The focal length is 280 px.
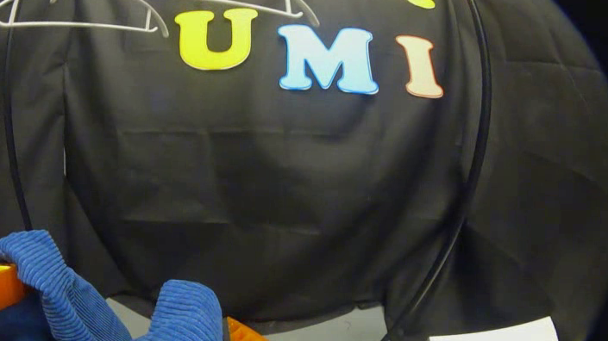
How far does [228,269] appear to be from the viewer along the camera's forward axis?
861mm

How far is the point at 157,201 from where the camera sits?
799 mm

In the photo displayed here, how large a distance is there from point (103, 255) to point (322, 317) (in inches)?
38.04

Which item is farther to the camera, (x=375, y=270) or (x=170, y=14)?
(x=375, y=270)

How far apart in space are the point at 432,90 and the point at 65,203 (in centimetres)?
145.2

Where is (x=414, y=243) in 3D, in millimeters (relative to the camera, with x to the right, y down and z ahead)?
(475, 313, 1043)

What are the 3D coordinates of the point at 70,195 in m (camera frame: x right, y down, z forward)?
(-0.853, 0.092, 0.749)

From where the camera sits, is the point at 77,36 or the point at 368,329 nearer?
the point at 77,36

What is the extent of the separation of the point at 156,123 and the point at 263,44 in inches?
18.82

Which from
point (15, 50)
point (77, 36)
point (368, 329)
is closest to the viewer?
point (15, 50)

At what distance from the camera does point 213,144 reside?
0.83 m

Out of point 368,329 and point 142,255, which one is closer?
point 142,255

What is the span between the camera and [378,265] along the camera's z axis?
106.3 cm

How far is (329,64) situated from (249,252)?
77.3 cm

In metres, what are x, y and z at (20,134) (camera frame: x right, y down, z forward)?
(-0.875, -0.170, 0.522)

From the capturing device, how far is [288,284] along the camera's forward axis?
92.5 centimetres

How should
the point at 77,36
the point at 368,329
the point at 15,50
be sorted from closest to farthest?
1. the point at 15,50
2. the point at 77,36
3. the point at 368,329

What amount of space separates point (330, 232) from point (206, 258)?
0.44m

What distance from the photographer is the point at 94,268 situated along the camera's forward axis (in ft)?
2.53

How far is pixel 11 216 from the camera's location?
49.1cm

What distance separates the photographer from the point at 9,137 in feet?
1.13

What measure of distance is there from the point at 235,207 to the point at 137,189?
0.34m

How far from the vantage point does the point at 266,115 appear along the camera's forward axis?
0.86 meters
